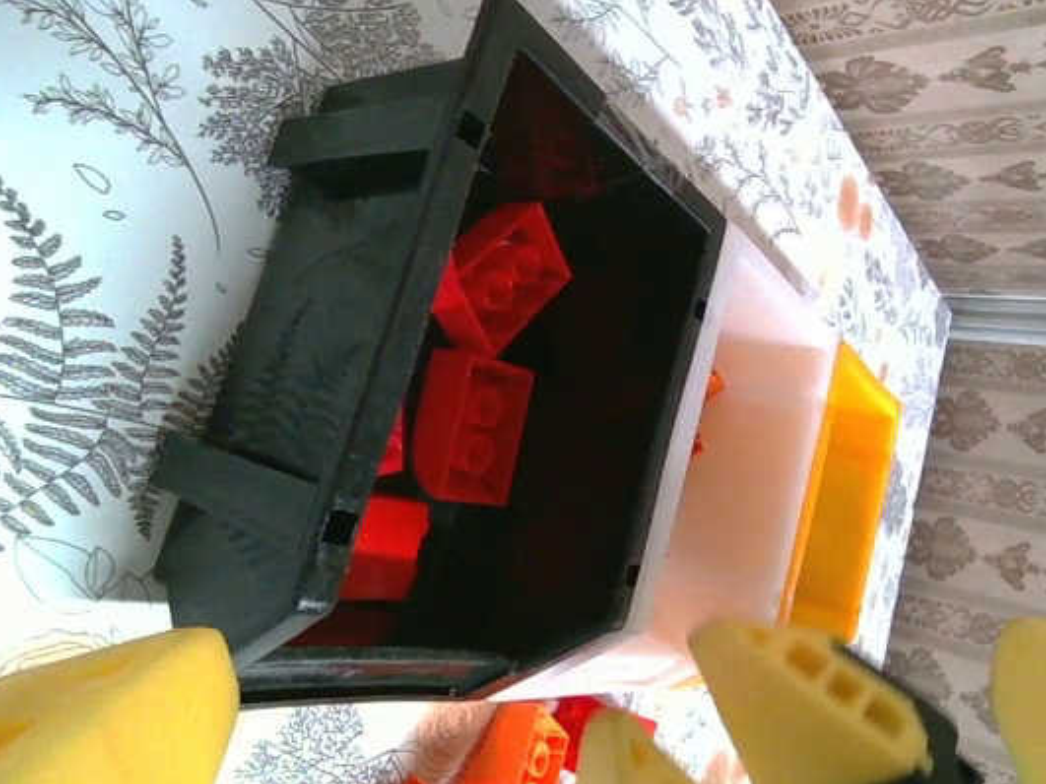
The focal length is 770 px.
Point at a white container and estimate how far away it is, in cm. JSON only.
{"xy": [729, 503], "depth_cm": 35.4}
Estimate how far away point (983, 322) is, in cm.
83.6
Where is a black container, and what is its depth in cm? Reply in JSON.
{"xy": [408, 154], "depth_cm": 17.2}
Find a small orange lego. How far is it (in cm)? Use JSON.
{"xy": [509, 779], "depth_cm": 29.1}
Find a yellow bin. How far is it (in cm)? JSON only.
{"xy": [842, 505], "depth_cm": 44.4}
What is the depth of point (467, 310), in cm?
24.6
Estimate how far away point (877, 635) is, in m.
0.743
